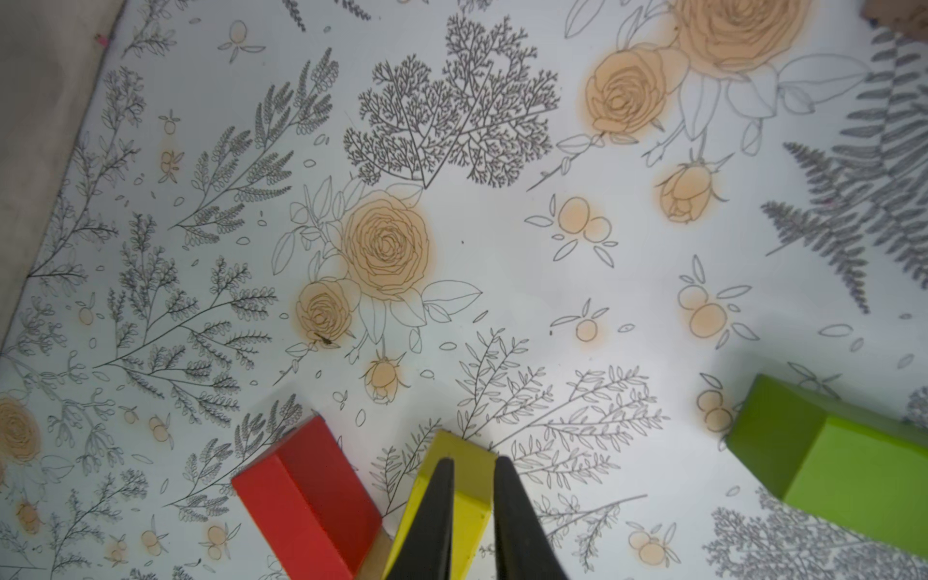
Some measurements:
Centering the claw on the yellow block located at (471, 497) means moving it 0.0 inches to the right and 1.1 inches down.
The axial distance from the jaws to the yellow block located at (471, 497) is 0.4 inches.
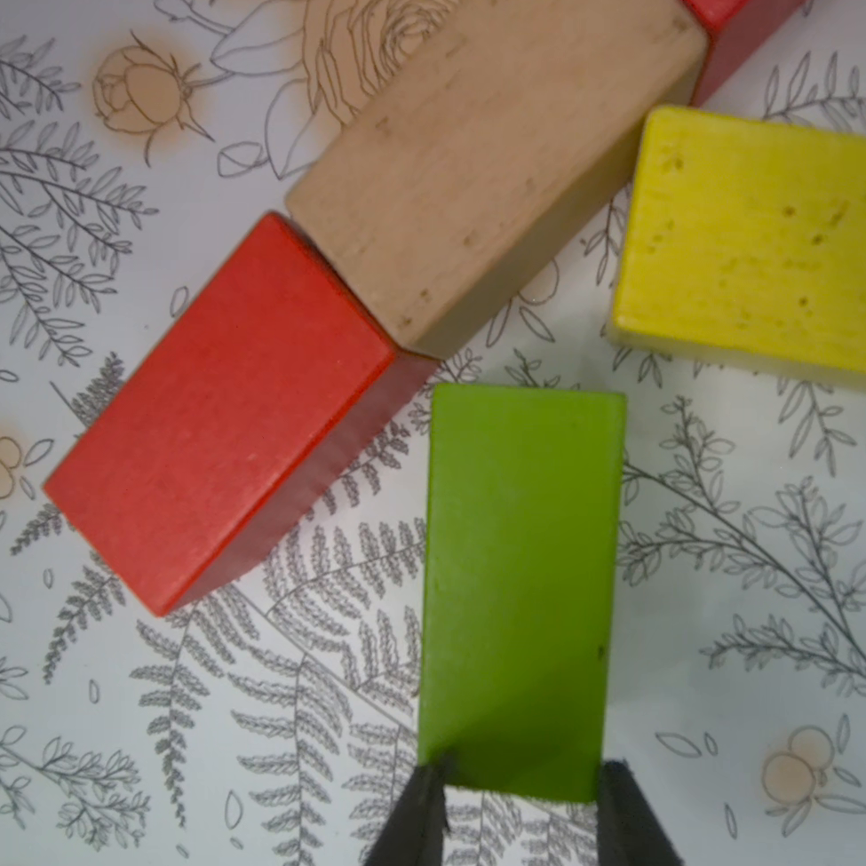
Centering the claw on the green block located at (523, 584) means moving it 0.0 inches to the right and 1.3 inches up.
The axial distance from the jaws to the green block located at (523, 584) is 0.4 inches.
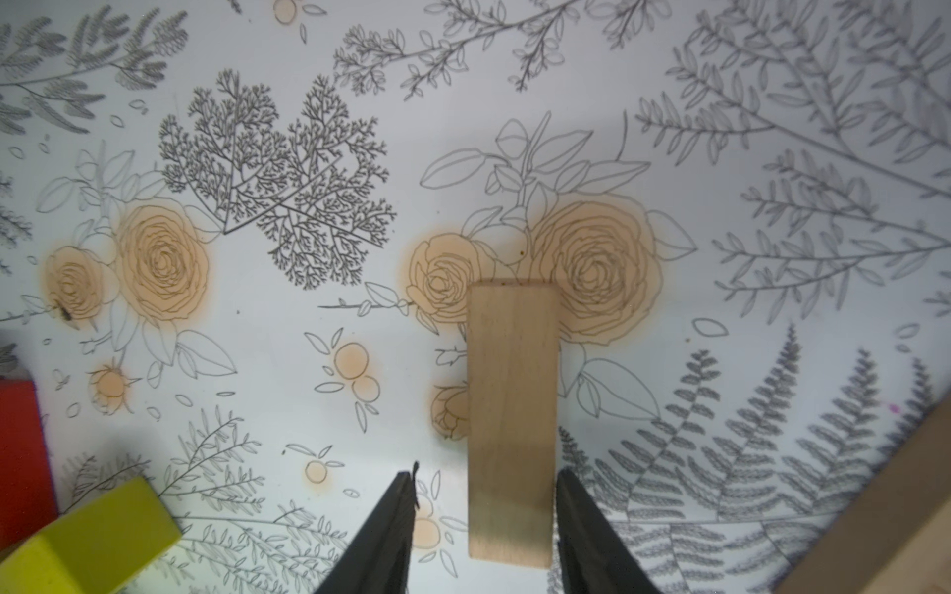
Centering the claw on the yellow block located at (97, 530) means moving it 5.3 inches to the left and 1.3 inches down.
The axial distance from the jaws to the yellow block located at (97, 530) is 0.3 inches.
